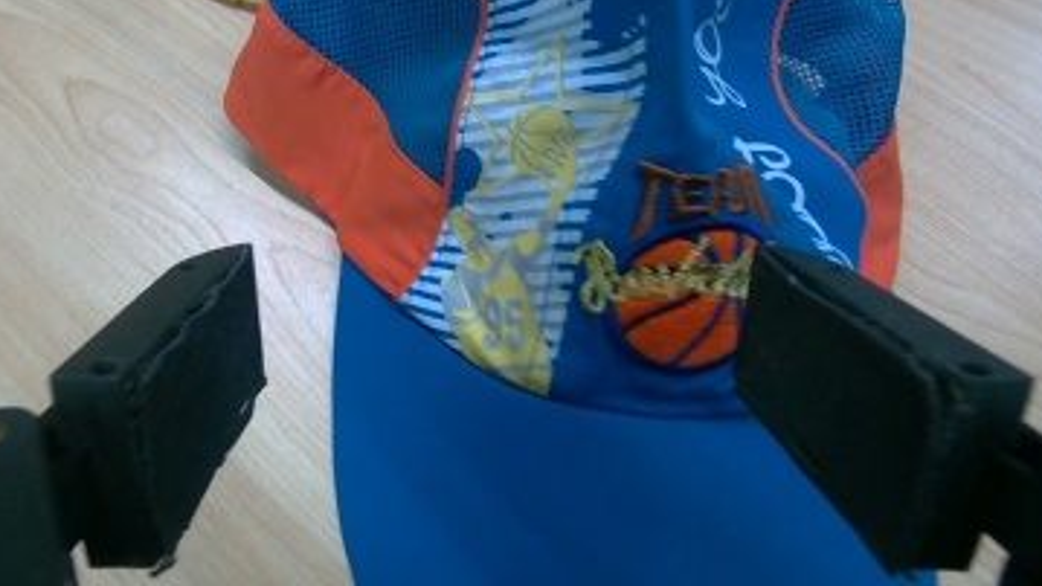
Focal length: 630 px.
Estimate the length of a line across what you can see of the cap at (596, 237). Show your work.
Actual span ≈ 15.8 cm
Endpoints: (341, 237), (898, 237)
Apparent span = 898 - 341 = 557 px
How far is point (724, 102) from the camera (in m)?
0.143
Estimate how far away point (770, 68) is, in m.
0.152
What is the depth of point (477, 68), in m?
0.142
